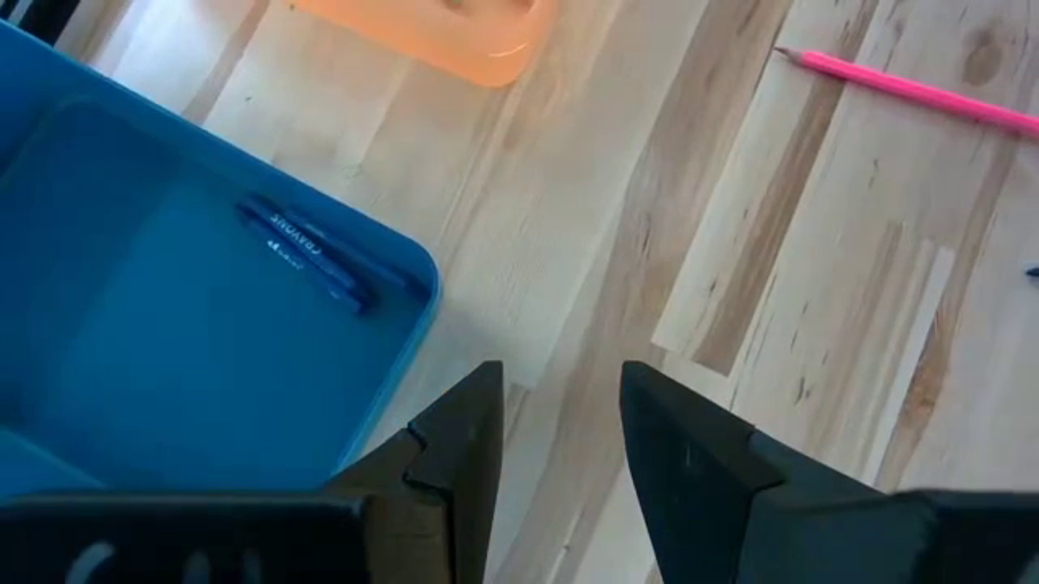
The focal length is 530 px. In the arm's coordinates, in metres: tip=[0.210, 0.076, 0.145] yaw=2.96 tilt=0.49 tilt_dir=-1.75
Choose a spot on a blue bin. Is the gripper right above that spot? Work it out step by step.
Blue bin: at (146, 325)
Going straight down, the gripper lands at: (544, 378)
Gap right in the picture ≈ -0.205 m
Gap up in the picture ≈ 0.027 m
Picture right, in the arm's axes = (cos(yaw), sin(yaw)) = (cos(2.96), sin(2.96)) = (-0.984, 0.181)
Picture up, in the arm's axes = (-sin(yaw), cos(yaw)) = (-0.181, -0.984)
Move = gap right * picture right + gap up * picture up = -0.205 * (-0.984, 0.181) + 0.027 * (-0.181, -0.984) = (0.197, -0.064) m
New position = tip + move = (0.210, 0.076) + (0.197, -0.064) = (0.407, 0.012) m
Length of the move = sqrt(0.197^2 + (-0.064)^2) = 0.207 m
Lined up (within 0.02 m)? 0.207 >= 0.02, so no
